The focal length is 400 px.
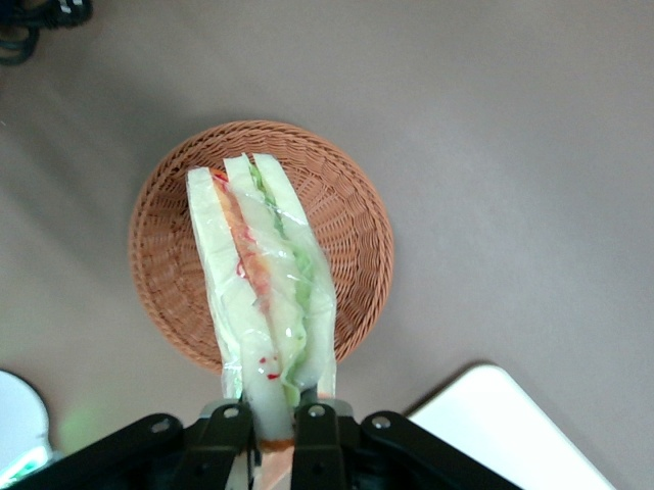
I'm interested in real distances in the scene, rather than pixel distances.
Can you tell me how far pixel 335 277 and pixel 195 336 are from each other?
0.595ft

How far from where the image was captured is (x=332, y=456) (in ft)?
0.295

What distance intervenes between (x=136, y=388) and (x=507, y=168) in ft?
1.806

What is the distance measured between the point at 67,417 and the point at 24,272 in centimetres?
21.2

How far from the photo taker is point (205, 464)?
0.286ft

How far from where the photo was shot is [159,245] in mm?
462

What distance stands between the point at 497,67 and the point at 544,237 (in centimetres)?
19.9

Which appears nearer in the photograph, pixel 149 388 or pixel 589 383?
pixel 589 383

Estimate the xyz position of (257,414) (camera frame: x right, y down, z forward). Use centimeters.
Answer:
(-2.3, 5.2, 12.5)

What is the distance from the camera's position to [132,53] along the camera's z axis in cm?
44.8

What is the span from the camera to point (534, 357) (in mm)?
493

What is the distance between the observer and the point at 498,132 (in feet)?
1.453

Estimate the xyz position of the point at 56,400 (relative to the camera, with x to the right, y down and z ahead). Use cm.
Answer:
(-37.9, 20.9, 54.7)

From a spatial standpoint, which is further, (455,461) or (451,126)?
(451,126)

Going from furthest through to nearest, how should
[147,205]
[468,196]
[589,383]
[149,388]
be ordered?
1. [149,388]
2. [589,383]
3. [468,196]
4. [147,205]

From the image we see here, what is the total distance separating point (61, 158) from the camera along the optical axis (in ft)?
1.568

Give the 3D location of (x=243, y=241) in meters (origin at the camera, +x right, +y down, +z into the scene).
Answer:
(-0.036, -0.004, 0.168)

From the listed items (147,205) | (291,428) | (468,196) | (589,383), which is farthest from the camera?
(589,383)

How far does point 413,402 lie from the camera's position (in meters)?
0.516

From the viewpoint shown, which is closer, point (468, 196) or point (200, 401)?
point (468, 196)

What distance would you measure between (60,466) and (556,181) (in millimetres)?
498

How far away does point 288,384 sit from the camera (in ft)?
0.438

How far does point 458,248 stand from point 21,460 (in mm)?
631
